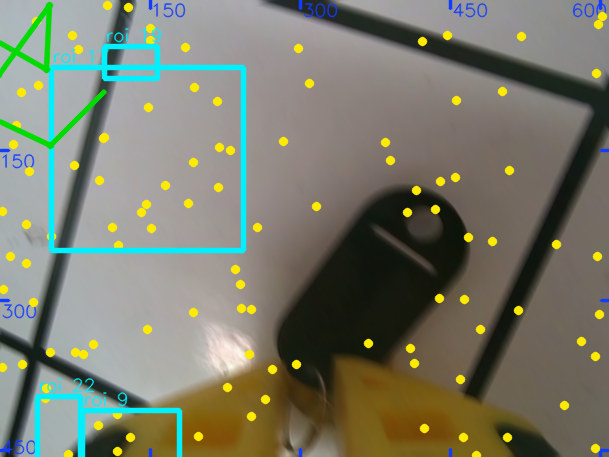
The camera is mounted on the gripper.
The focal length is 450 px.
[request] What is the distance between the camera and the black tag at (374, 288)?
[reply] 9.1 centimeters or so.
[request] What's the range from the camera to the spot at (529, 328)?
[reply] That's 8.9 centimeters.
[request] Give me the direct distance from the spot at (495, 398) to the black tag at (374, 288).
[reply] About 3.4 centimeters, straight-line.
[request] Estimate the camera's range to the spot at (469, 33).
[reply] About 8.4 centimeters.
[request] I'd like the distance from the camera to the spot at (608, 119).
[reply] About 8.1 centimeters.
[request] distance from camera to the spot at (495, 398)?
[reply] Looks like 9.2 centimeters.
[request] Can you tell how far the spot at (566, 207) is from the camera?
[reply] I'd estimate 8.5 centimeters.
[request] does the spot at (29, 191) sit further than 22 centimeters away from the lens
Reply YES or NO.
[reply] NO
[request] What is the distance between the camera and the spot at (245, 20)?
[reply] 9.2 centimeters or so.
